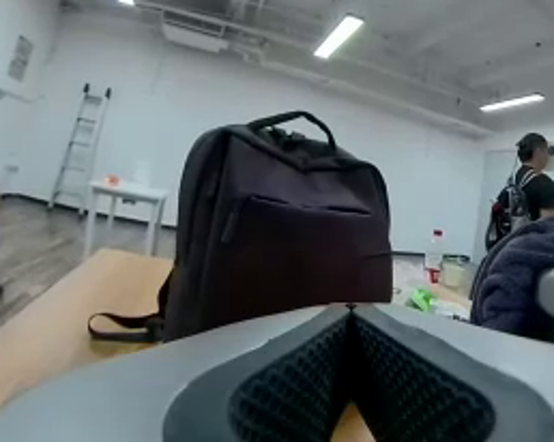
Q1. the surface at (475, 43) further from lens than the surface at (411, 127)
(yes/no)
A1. No

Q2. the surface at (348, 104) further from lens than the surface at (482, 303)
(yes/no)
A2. Yes

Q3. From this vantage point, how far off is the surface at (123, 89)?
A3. It's roughly 4.56 m from the lens.

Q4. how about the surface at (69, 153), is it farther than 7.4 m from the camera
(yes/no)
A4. No

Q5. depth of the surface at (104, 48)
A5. I'd estimate 4.41 m.

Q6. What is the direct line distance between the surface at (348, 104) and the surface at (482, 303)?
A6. roughly 5.49 m

